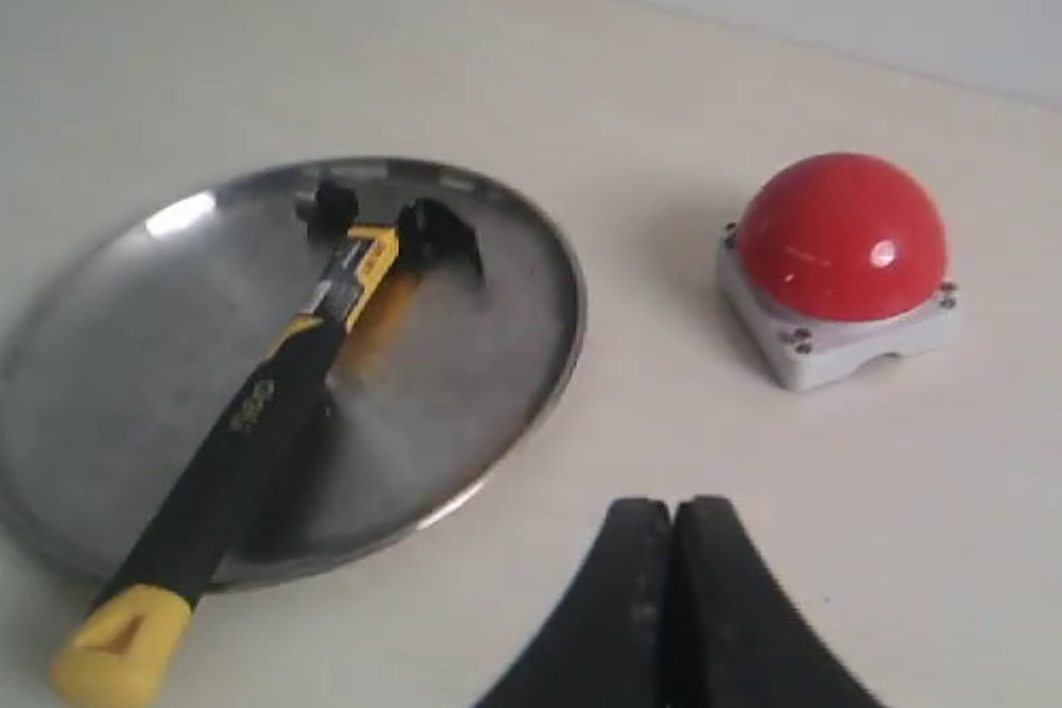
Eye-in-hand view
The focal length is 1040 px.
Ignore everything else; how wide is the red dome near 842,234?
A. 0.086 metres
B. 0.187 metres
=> A
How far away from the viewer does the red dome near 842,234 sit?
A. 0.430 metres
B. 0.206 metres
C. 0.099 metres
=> A
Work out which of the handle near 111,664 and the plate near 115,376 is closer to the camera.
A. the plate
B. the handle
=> B
